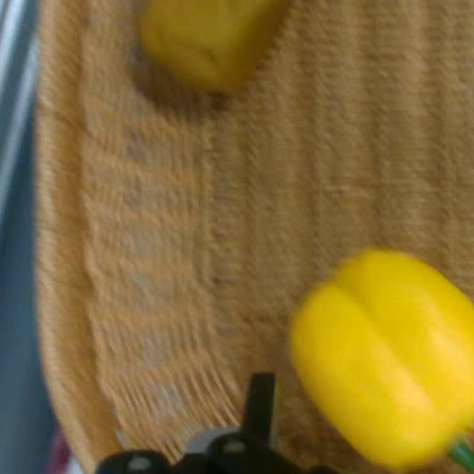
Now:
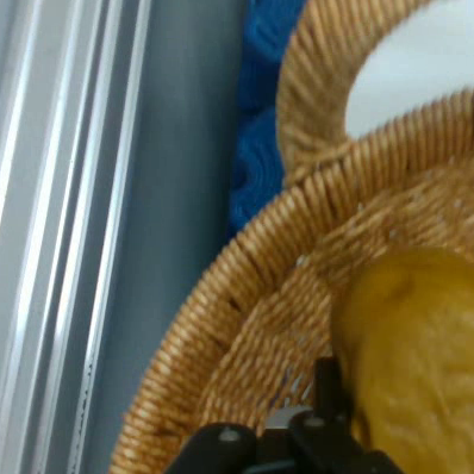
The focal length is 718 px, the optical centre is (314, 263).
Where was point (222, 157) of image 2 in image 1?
out of view
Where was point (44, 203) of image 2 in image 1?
out of view
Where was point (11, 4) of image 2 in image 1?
out of view
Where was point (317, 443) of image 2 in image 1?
on the gripper
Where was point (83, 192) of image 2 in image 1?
out of view
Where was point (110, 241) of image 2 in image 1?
out of view
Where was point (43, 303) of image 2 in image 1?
out of view
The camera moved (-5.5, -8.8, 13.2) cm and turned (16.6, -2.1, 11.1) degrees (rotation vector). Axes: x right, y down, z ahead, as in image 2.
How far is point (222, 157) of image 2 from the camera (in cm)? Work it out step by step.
Match in image 1: out of view, so can't triangulate
Depth ≈ 65.6 cm
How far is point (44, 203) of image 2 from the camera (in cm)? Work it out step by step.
Match in image 1: out of view, so can't triangulate
Depth ≈ 40.1 cm
